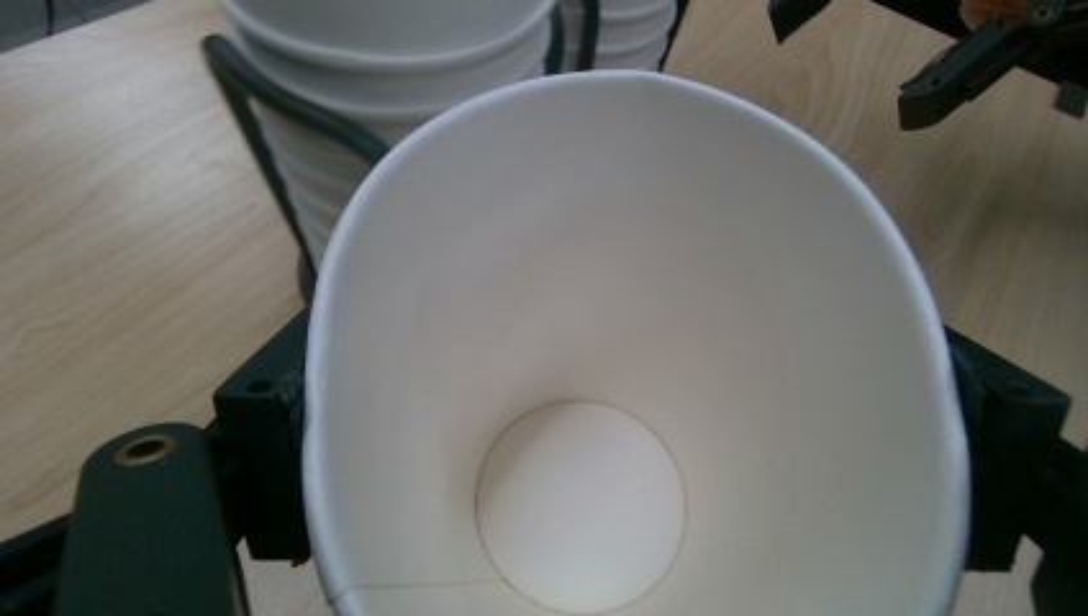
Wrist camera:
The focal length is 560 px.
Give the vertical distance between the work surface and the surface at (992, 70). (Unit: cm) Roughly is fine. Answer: approximately 12 centimetres
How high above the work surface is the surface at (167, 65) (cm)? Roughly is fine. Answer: approximately 0 centimetres
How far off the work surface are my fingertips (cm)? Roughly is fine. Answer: approximately 13 centimetres
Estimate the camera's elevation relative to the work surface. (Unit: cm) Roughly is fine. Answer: approximately 22 centimetres
